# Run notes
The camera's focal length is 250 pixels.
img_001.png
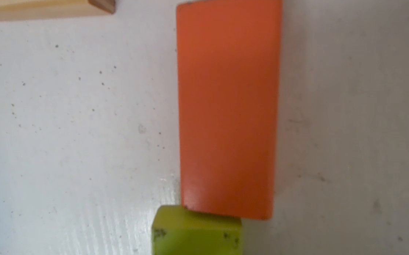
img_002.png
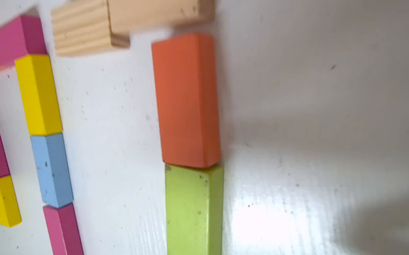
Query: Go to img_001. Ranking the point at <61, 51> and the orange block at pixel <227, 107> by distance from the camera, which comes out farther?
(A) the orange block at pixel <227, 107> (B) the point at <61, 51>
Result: B
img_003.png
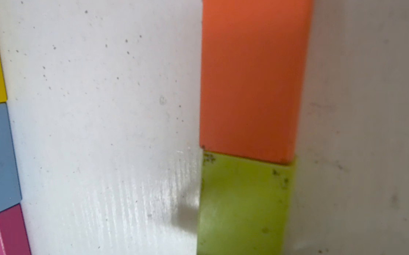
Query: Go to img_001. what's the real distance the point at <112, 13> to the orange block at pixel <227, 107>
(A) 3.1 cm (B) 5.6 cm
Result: B
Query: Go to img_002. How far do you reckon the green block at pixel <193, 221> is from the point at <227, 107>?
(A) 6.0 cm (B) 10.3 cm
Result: A
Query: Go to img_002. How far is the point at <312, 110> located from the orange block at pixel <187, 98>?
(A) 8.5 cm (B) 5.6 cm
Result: B
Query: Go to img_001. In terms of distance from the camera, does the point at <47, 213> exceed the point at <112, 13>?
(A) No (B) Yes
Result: B
